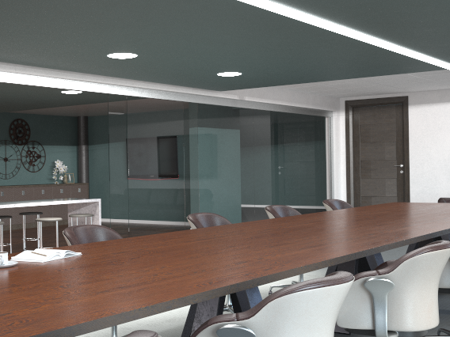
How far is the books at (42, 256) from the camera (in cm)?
313.8
